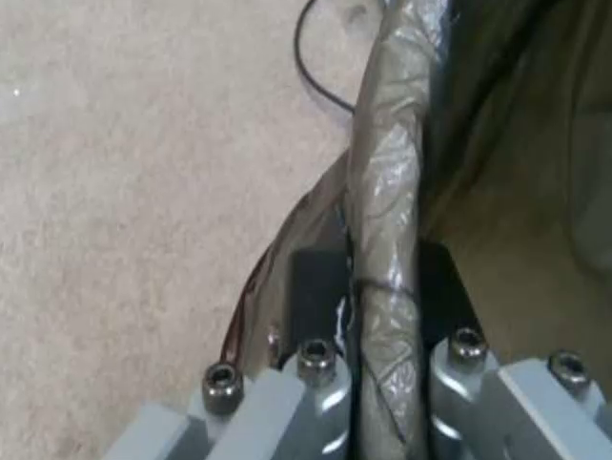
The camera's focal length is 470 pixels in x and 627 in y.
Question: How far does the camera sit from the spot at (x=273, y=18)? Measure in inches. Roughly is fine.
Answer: 29

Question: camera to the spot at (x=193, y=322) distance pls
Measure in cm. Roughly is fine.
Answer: 49

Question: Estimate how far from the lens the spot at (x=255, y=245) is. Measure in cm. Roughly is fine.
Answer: 54

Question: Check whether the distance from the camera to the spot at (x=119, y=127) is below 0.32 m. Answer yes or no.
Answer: no

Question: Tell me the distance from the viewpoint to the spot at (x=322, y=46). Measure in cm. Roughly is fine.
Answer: 74

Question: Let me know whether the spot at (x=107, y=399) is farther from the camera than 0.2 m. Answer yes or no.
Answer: yes

